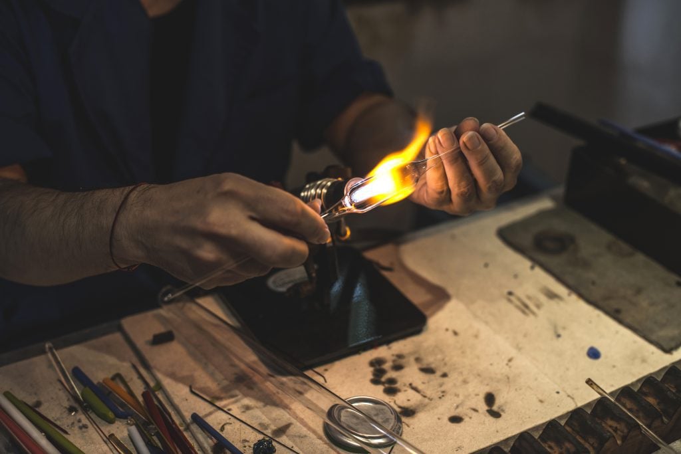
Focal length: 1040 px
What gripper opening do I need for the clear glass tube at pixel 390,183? About 23 millimetres
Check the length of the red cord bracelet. About 64 millimetres
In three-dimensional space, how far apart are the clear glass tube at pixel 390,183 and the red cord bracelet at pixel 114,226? About 221 millimetres
